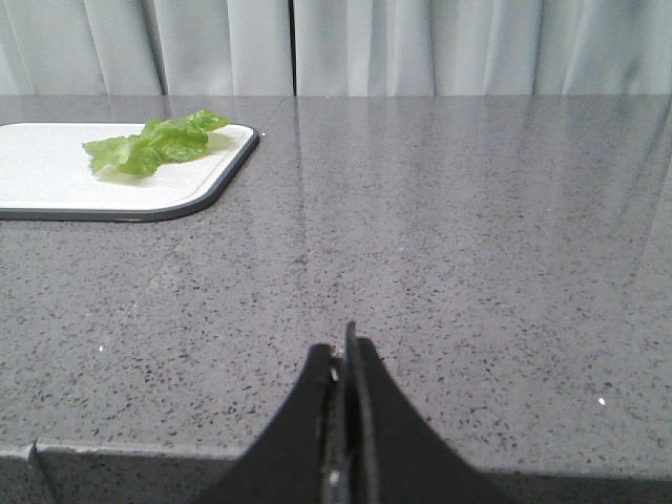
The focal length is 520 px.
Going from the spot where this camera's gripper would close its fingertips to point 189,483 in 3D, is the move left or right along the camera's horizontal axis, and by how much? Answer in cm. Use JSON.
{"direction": "left", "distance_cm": 5.7}

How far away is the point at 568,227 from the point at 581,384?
162 mm

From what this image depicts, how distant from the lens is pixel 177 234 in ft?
1.171

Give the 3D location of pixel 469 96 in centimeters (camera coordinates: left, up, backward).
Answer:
(-19.3, 20.2, -72.9)

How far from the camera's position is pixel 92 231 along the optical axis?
36.3cm

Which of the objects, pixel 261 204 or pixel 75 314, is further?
pixel 261 204

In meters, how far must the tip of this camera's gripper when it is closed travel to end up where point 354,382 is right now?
0.024

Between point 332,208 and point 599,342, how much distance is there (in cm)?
20.6

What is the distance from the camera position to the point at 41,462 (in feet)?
0.659

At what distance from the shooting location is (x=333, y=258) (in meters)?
0.323

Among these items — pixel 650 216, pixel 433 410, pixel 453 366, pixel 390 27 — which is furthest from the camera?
pixel 390 27

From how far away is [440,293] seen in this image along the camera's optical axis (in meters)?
0.286

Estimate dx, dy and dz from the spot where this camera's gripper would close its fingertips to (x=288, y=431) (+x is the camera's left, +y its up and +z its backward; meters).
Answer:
(0.010, 0.003, 0.038)

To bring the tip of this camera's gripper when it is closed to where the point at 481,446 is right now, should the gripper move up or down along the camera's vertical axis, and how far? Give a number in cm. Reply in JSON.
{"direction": "down", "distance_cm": 4.5}

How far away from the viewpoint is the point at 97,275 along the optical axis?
31.0 centimetres

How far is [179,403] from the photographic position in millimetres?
217

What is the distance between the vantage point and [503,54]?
70.1cm

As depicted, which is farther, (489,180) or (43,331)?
(489,180)

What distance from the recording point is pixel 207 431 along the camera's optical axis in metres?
0.204

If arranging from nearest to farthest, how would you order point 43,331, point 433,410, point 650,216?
point 433,410
point 43,331
point 650,216

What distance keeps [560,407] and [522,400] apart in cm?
1.4

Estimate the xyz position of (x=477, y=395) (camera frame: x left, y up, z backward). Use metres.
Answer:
(-0.061, -0.065, -0.218)

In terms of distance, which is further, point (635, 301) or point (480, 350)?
point (635, 301)

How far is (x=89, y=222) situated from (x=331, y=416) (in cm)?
34.3

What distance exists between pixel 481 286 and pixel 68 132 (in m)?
0.488

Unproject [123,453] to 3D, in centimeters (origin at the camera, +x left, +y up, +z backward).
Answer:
(7.9, -8.0, -19.6)
